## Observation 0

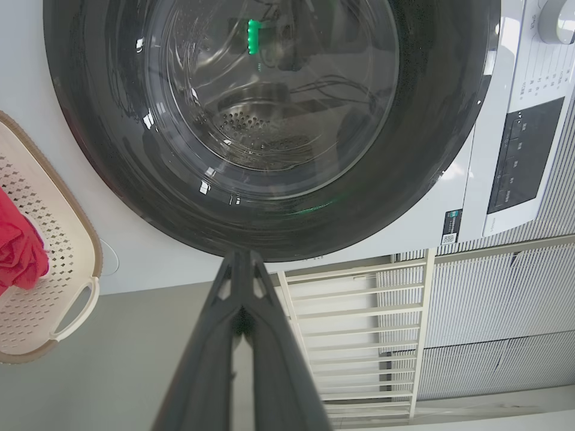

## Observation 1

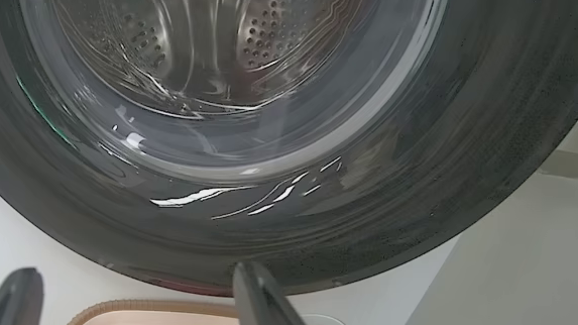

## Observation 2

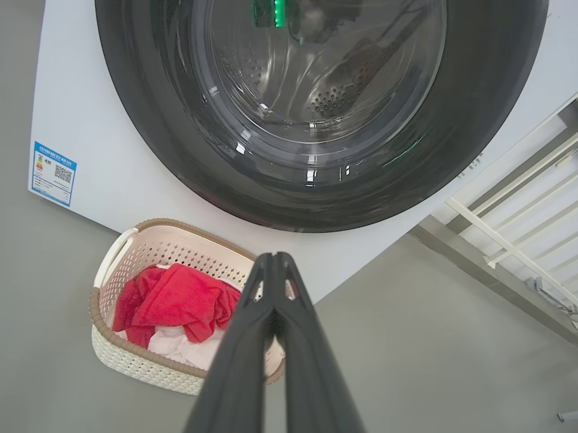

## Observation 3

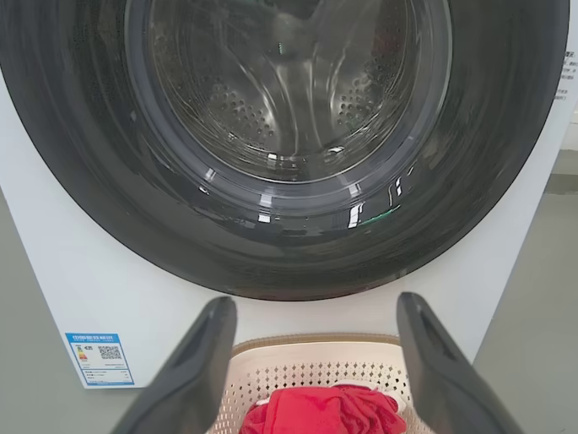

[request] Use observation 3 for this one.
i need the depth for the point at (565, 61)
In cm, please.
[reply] 37.0 cm.
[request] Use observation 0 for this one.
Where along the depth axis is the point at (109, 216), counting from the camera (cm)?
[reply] 44.4 cm.
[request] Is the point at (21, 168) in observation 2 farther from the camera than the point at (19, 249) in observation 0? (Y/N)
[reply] Y.
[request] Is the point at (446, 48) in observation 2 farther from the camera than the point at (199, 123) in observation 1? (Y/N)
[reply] N.
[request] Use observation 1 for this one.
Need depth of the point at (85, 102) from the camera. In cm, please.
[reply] 41.9 cm.
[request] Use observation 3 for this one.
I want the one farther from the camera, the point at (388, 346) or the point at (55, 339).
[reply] The point at (55, 339).
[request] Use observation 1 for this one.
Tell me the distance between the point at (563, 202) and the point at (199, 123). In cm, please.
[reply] 128.0 cm.
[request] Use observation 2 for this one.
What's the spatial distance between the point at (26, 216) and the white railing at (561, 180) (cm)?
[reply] 200.2 cm.
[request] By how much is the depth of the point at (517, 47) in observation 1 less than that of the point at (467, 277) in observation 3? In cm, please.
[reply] 7.1 cm.
